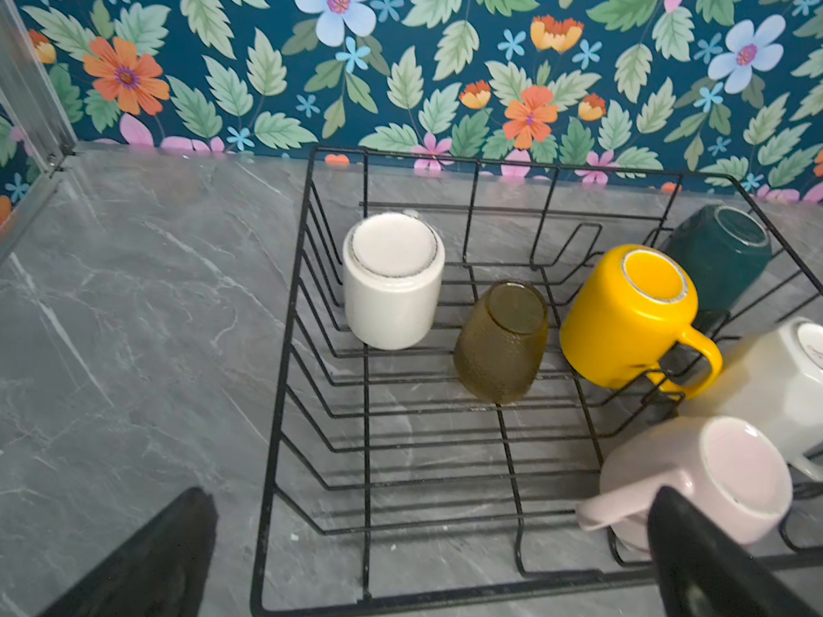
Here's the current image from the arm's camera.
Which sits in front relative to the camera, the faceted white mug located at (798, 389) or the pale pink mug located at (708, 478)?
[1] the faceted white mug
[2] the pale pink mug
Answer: 2
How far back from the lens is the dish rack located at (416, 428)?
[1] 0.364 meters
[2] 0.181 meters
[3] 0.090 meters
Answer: 1
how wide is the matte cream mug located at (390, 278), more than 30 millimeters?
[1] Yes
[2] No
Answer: 1
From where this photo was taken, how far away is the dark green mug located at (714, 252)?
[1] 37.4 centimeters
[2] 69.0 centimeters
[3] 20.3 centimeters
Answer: 1
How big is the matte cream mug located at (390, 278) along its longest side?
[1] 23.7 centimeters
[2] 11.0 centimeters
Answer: 2
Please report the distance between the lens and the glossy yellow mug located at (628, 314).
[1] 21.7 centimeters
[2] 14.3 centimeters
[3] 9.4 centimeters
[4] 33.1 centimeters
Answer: 4
